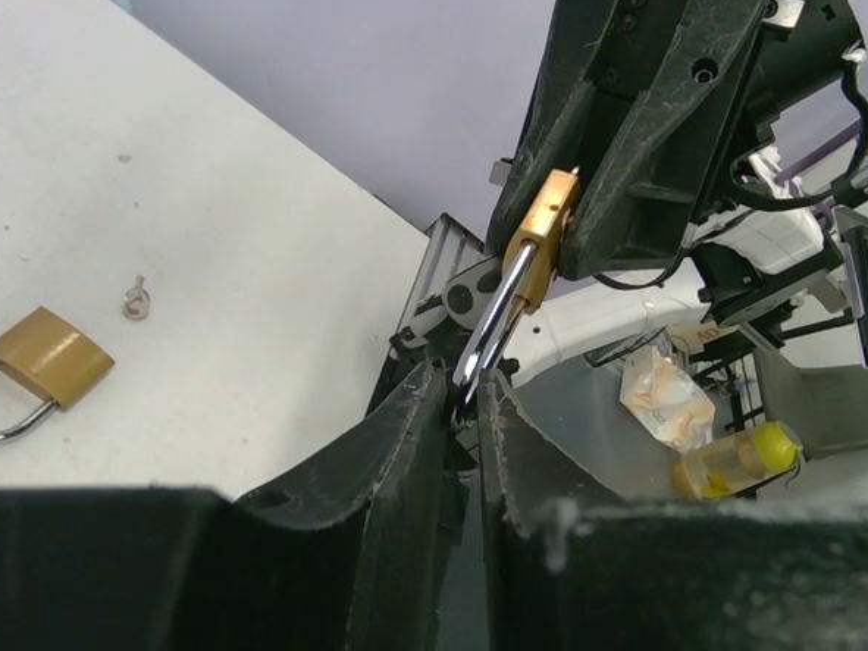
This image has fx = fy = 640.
the brass padlock L-R distance from jaws ... 12.1 in to the left
forward gap from the gripper tips along the tool axis to the brass padlock ... 6.8 in
